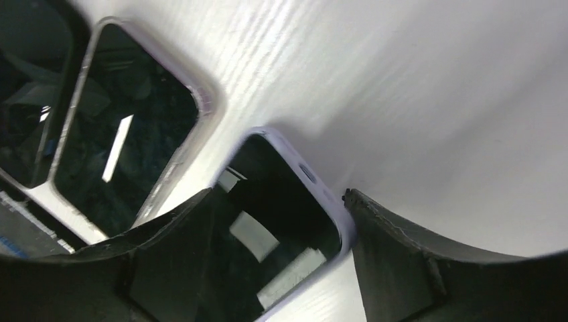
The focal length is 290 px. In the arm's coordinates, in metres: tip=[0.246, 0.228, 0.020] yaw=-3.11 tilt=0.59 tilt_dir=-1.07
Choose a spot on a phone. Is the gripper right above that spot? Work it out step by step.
Phone: at (282, 238)
Where the gripper would land: (279, 194)
Gap right in the image ≈ 0.005 m
Gap up in the image ≈ -0.017 m
Image right, in the arm's axes = (cos(yaw), sin(yaw)) = (cos(-3.11), sin(-3.11)) = (-1.000, -0.032)
Image up, in the arm's axes = (-sin(yaw), cos(yaw)) = (0.032, -1.000)
Move = gap right × image right + gap up × image up = 0.005 × (-1.000, -0.032) + (-0.017) × (0.032, -1.000) = (-0.006, 0.017) m
Target = tip + move = (0.246, 0.228) + (-0.006, 0.017) = (0.240, 0.245) m
Distance to move = √((-0.006)² + 0.017²) = 0.018 m
Lined up (within 0.02 m)? 0.018 < 0.02, so yes
